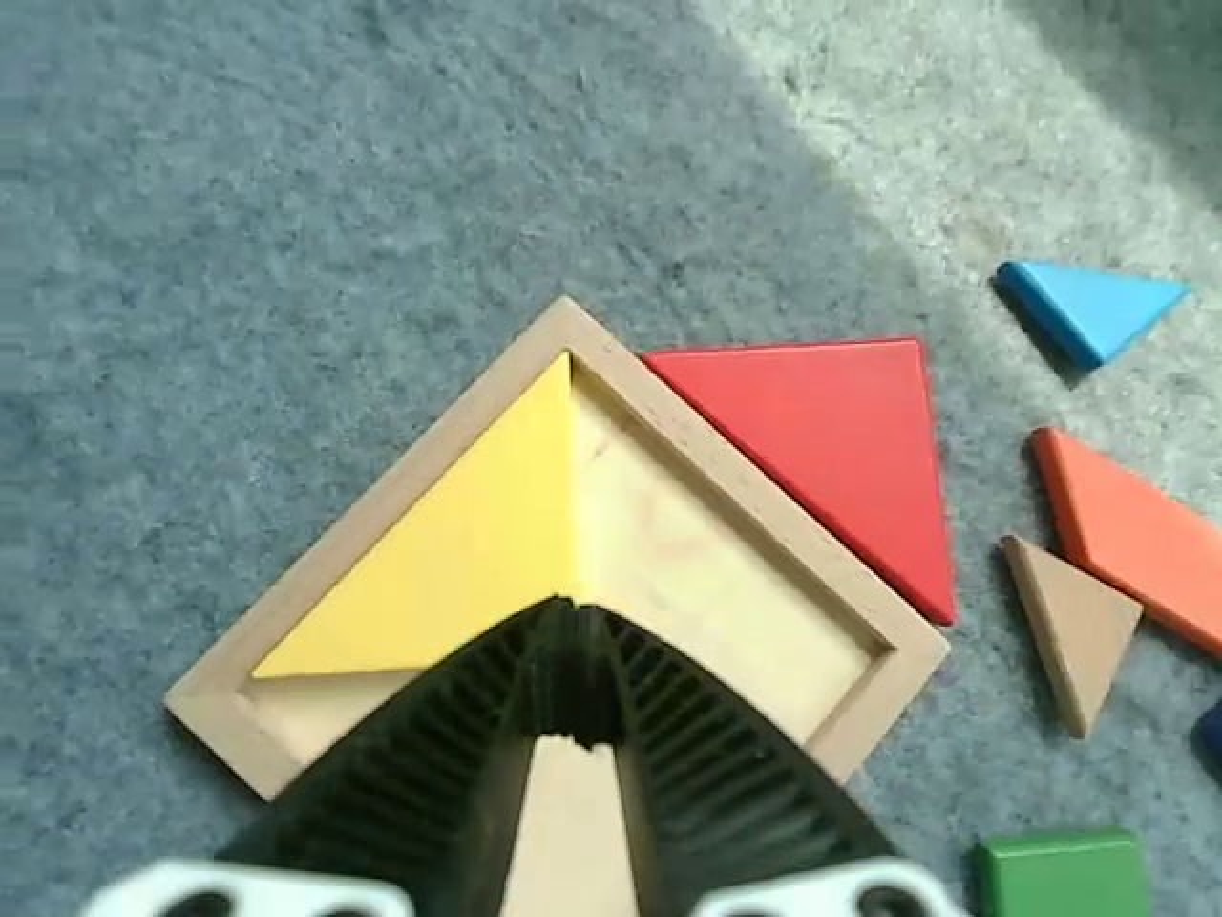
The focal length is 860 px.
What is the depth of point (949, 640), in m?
0.21
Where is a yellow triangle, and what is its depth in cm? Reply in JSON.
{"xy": [449, 562], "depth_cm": 18.8}
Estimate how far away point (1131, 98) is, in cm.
23.6
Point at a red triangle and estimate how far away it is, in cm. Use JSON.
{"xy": [841, 440], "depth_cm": 20.3}
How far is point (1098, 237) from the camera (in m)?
0.23
